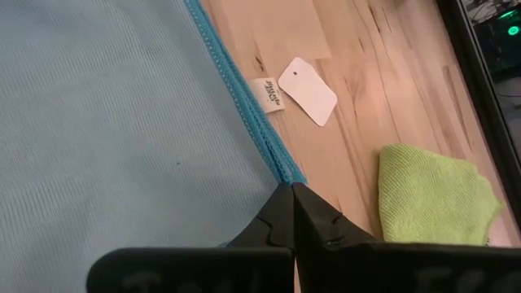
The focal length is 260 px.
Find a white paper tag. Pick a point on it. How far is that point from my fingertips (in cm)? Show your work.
Where the fingertips would meet: pixel (287, 193), depth ≈ 10.9 cm
White paper tag: pixel (301, 82), depth ≈ 19.8 cm
Forward = object depth − fingertip depth = 19.8 − 10.9 = 8.9 cm
Right of the fingertips ≈ 1.9 cm
Down from the fingertips ≈ -6.8 cm
Straight-line distance = √(forward² + right² + down²) = √(8.9² + 1.9² + (-6.8)²) = 11.4 cm
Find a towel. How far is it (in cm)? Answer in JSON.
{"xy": [440, 206], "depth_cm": 22.1}
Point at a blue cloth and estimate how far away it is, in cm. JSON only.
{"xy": [145, 159], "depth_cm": 13.5}
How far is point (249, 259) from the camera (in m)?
0.04
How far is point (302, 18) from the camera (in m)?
0.21
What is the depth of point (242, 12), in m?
0.18
